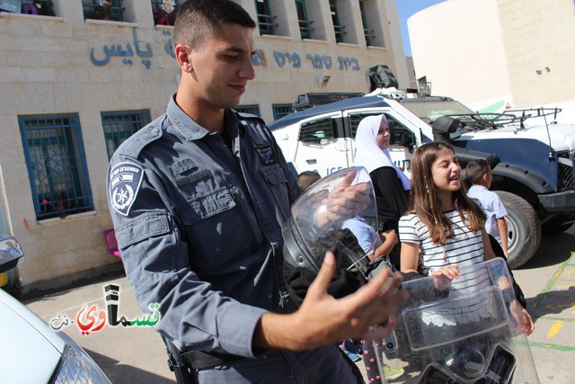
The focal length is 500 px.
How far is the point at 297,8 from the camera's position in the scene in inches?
577

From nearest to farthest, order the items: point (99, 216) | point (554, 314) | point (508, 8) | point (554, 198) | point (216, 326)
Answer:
point (216, 326) → point (554, 314) → point (554, 198) → point (99, 216) → point (508, 8)

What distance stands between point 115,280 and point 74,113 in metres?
3.16

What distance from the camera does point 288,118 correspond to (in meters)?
7.99

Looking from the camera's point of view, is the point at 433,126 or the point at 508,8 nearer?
the point at 433,126

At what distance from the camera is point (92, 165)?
9.26m

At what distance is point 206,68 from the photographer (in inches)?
58.8

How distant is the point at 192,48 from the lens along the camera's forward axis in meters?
1.52

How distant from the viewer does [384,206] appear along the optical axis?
3932mm

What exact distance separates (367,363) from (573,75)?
13.0 metres

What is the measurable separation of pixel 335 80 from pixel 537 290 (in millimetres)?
10557

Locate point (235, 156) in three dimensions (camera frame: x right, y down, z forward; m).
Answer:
(-0.17, -0.12, 1.62)

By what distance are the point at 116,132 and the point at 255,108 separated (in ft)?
12.2

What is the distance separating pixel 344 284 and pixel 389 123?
565cm

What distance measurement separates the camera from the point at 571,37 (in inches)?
482

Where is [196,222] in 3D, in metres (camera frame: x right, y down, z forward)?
(-0.26, 0.09, 1.41)

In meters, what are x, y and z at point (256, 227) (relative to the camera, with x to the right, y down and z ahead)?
(-0.09, 0.11, 1.52)

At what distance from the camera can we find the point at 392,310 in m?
1.01

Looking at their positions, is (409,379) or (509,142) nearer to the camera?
(409,379)

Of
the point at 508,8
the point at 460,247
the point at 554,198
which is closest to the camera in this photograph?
the point at 460,247

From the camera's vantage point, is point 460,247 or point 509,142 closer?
point 460,247

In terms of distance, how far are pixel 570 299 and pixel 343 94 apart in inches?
216

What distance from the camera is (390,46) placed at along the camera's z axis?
54.2ft
